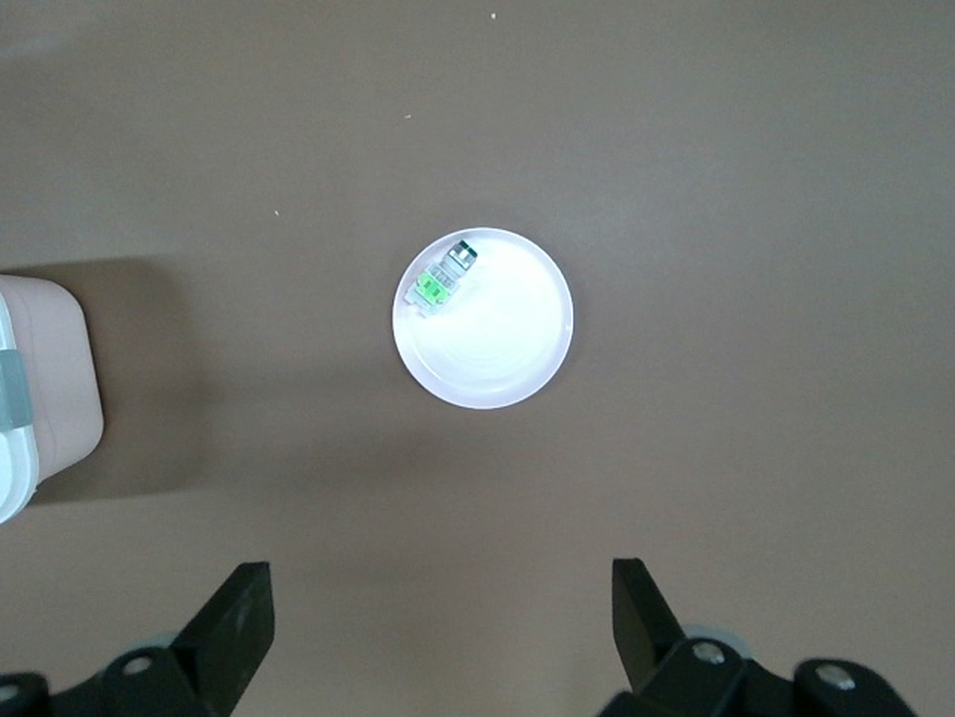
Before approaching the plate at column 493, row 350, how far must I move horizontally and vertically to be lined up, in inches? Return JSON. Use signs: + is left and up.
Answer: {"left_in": -1.1, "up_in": 0.8}
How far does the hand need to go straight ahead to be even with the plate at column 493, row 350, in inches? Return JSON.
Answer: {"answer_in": 17.5}
